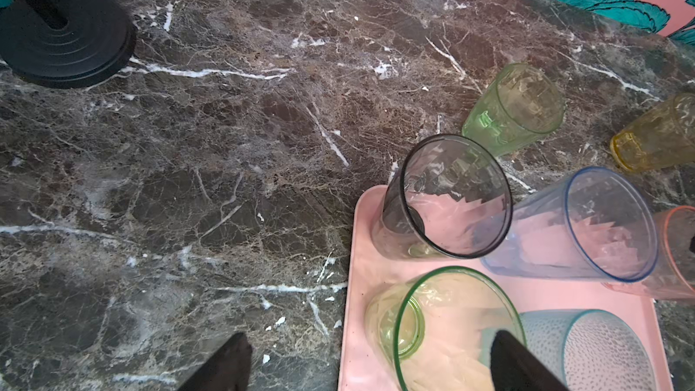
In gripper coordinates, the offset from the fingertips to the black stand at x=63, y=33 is 0.304 metres to the left, 0.077 metres up and 0.270 metres forward.
